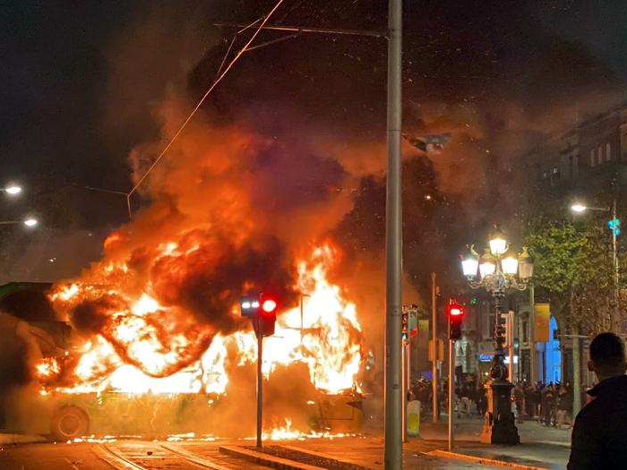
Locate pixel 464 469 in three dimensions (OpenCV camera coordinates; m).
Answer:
(2.68, 4.18, 18.16)

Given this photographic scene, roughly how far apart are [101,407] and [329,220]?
27.7 ft

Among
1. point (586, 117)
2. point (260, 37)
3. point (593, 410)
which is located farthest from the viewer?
point (586, 117)

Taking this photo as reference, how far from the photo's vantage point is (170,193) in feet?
86.0

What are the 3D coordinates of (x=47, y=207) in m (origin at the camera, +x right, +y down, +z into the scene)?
(-13.84, -1.44, 52.50)

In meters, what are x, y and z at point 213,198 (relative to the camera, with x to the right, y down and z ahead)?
(-2.58, -0.95, 26.23)

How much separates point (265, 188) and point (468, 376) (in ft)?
83.4

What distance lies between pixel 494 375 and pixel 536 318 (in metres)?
2.58

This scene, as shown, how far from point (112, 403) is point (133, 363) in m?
1.07

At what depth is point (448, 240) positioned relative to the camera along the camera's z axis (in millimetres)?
41988

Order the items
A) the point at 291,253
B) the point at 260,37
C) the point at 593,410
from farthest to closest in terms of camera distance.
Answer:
1. the point at 291,253
2. the point at 260,37
3. the point at 593,410

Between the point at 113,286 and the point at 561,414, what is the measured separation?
15569mm

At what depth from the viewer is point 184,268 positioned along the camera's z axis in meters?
25.1

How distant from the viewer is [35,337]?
22.3 meters

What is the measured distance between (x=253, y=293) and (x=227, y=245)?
14.2 feet

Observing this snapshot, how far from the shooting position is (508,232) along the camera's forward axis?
144 feet

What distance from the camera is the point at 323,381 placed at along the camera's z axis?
26.0 meters

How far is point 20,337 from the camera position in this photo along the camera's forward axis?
868 inches

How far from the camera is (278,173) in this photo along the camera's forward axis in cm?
2708

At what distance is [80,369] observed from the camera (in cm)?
2321

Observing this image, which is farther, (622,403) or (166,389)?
(166,389)

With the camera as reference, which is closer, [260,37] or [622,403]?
[622,403]
